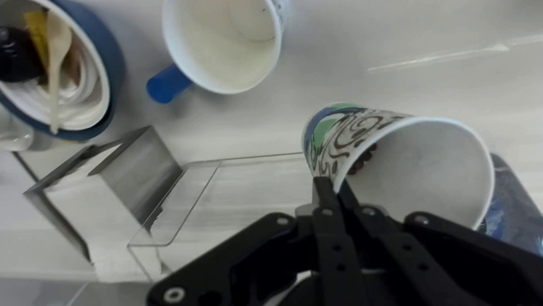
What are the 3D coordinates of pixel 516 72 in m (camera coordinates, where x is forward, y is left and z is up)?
(0.300, -0.228, 0.075)

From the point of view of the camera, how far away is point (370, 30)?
0.308 meters

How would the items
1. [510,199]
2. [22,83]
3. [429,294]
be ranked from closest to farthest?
[429,294] → [510,199] → [22,83]

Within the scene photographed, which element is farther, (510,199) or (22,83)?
(22,83)

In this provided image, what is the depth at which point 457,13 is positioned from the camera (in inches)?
11.22

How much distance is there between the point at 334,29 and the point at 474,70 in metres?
0.139

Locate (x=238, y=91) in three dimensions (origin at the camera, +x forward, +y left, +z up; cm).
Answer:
(24.5, 2.5, 4.7)

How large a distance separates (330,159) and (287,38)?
20.1 cm

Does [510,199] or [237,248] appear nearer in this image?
[237,248]

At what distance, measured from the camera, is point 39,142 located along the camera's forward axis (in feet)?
1.636

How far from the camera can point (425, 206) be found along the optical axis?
19.4 cm

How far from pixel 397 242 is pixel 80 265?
581 mm

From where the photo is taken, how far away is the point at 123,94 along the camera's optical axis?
16.44 inches

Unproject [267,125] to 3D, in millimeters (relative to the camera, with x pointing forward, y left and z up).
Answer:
(393, 5, 33)

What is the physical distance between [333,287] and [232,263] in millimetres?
32

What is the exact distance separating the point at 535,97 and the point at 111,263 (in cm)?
52.8

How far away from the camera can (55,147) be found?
49.8 centimetres

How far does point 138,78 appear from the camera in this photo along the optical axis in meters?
0.400

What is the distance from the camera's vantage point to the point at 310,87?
1.158 feet

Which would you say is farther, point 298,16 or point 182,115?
point 182,115

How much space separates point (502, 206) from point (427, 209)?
0.150 metres

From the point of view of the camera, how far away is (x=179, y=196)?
1.314 ft

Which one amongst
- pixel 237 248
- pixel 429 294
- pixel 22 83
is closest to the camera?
pixel 429 294
